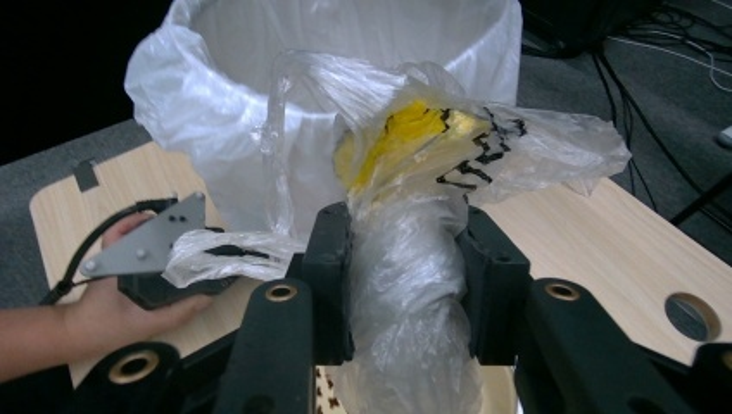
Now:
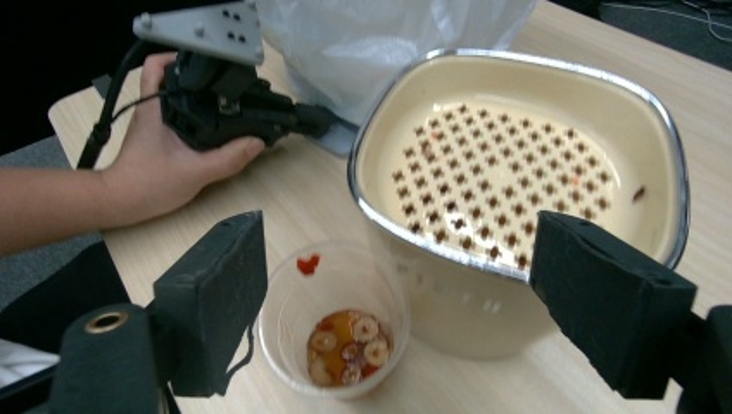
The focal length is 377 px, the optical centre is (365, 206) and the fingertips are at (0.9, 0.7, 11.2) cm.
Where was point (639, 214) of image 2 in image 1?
out of view
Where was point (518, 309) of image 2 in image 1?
out of view
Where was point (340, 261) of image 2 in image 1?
out of view
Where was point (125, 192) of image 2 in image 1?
[83, 339]
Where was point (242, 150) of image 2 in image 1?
[191, 307]
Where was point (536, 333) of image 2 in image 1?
out of view
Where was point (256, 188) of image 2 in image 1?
[210, 319]
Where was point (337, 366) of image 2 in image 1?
out of view
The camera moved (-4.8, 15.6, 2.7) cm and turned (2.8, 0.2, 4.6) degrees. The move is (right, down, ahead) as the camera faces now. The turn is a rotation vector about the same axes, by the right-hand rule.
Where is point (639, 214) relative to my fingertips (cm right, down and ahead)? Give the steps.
Same point in image 1: out of view, so can't triangulate
Depth ~ 17.4 cm
Right of the camera ~ 12.8 cm
Down from the camera ~ 0.4 cm
Offset = (right, down, depth) - fingertips = (12.8, 0.4, 17.4) - (0.9, 0.7, 11.2) = (11.9, -0.3, 6.2) cm
Between the fingers? no
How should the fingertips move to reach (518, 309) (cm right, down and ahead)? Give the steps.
Same point in image 1: out of view, so can't triangulate
Depth ~ 16.5 cm
Right of the camera = (x - centre x) * depth / focal length = (518 - 365) * 16.5 / 377 = 6.7 cm
Down from the camera = (y - centre y) * depth / focal length = (309 - 206) * 16.5 / 377 = 4.5 cm
Offset = (right, down, depth) - fingertips = (6.7, 4.5, 16.5) - (0.9, 0.7, 11.2) = (5.8, 3.8, 5.3) cm
Between the fingers? no
